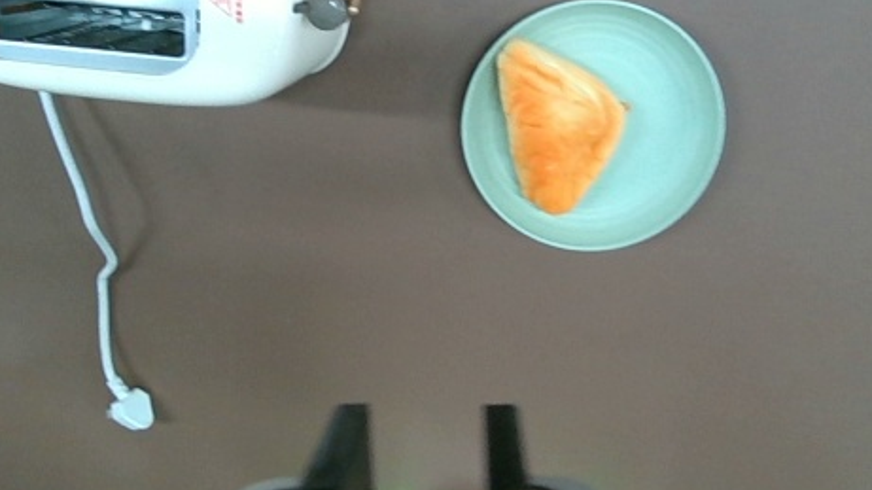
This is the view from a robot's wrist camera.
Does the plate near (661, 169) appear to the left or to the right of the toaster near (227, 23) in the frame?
Right.
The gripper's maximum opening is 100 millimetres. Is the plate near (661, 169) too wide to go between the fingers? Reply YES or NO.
YES.
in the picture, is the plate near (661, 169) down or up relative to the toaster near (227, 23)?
Down.
